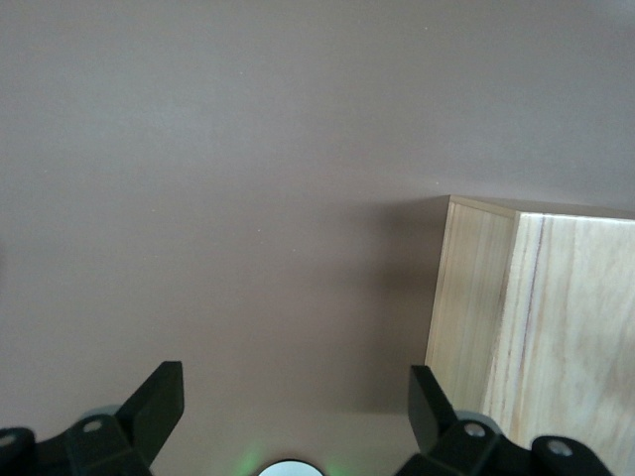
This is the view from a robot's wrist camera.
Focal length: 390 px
Report the depth value at the spot at pixel (x=592, y=274). (in cm) Return JSON. -> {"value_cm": 44.6}
Is the spot at pixel (x=304, y=311) at a shallower depth than the spot at pixel (x=544, y=289)? Return JSON. -> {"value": false}
How do the spot at pixel (x=113, y=454) and the spot at pixel (x=574, y=163) compare, which is closer to the camera? Return JSON. -> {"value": "spot at pixel (x=113, y=454)"}
What distance separates the spot at pixel (x=259, y=331) from the camera in cm? Return JSON. -> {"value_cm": 66.5}
Say the depth of the spot at pixel (x=233, y=239). (in cm) Return JSON. -> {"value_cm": 63.1}
